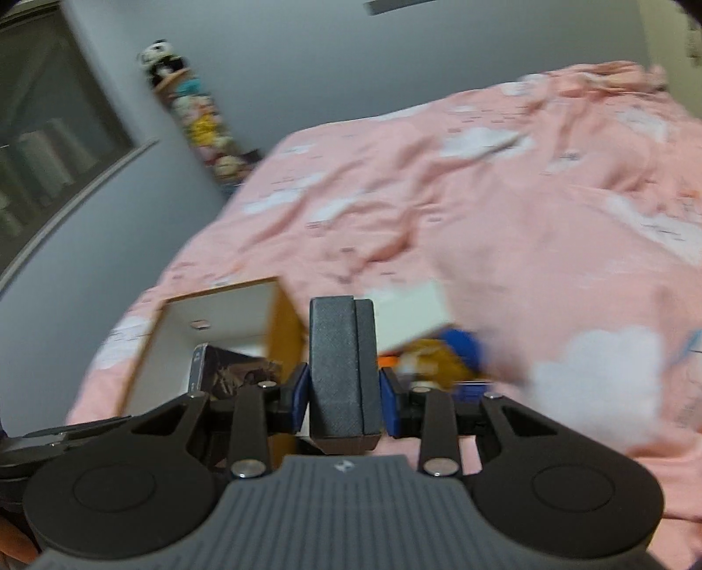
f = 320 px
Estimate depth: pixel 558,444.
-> 6cm.
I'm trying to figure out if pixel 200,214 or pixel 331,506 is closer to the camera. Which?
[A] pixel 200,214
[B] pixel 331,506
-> [B] pixel 331,506
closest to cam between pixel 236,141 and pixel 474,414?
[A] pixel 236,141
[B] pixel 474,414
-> [B] pixel 474,414
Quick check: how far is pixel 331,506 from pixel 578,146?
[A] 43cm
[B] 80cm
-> [B] 80cm
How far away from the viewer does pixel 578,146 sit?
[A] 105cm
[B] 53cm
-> [B] 53cm
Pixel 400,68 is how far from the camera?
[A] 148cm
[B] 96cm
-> [A] 148cm
